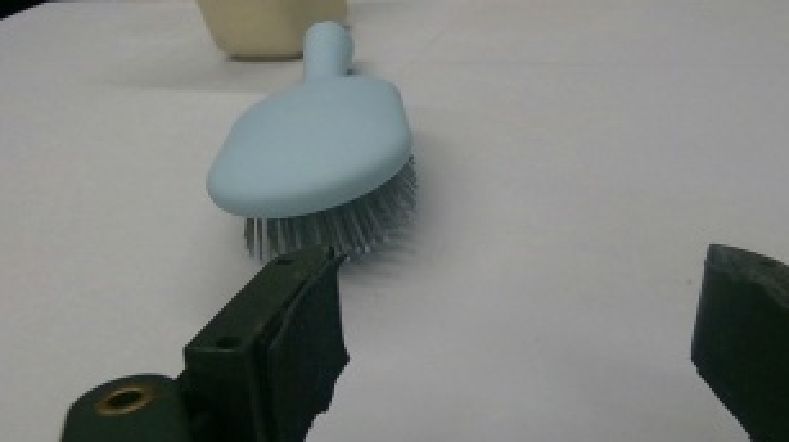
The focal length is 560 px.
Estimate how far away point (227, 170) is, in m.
0.18
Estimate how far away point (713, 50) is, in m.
0.31
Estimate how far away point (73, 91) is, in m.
0.38
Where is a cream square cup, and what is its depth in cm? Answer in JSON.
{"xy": [263, 3], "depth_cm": 34.7}
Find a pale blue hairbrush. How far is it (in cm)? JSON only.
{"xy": [317, 152], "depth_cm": 18.0}
